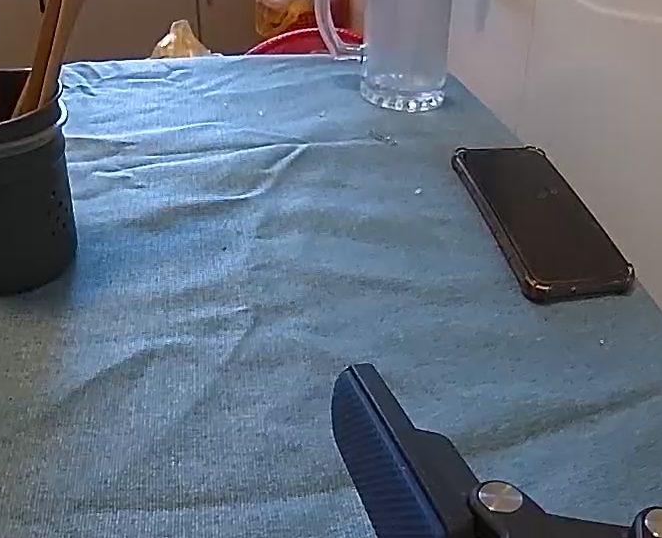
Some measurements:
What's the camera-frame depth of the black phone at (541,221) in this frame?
382 millimetres
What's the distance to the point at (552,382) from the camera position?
285 millimetres
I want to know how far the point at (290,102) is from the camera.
520 millimetres
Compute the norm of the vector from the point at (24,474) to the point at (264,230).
202 millimetres
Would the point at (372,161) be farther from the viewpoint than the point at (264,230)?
Yes
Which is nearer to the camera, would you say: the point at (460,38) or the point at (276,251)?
The point at (276,251)
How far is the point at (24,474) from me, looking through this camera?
212 millimetres
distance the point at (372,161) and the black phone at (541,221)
133 millimetres
